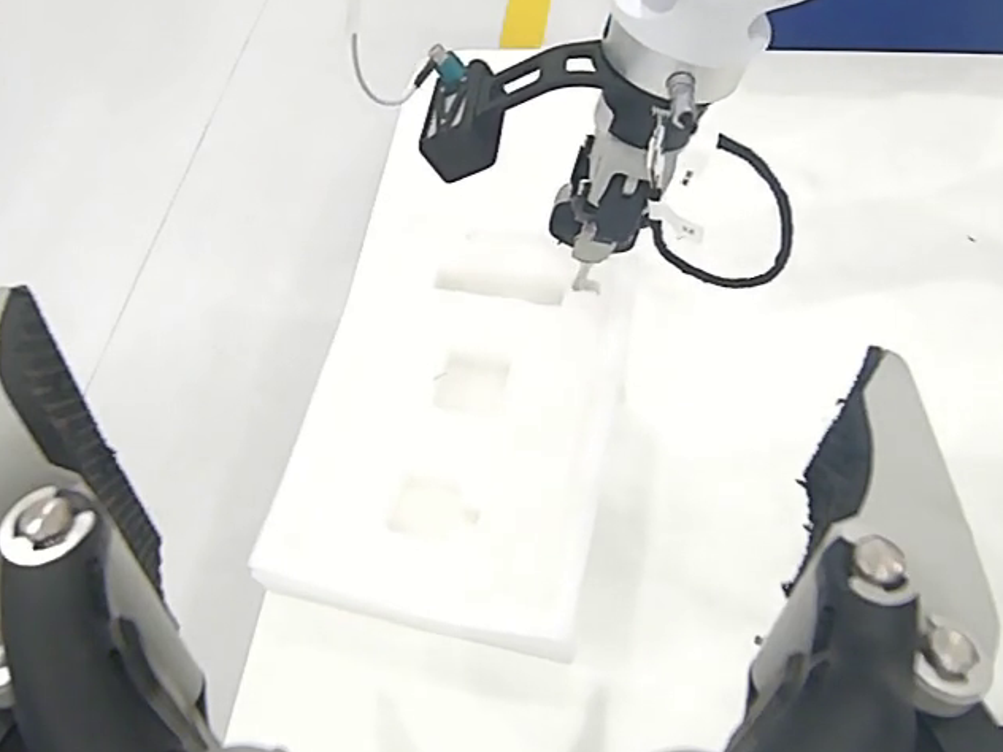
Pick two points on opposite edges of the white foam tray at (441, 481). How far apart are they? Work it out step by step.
Real size ≈ 20.0 cm
Edges: (340, 326), (619, 389)
Apparent size = √((619 − 340)² + (389 − 326)²) = 286 px
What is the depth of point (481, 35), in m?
1.707
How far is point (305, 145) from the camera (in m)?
1.580
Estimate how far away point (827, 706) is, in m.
0.072
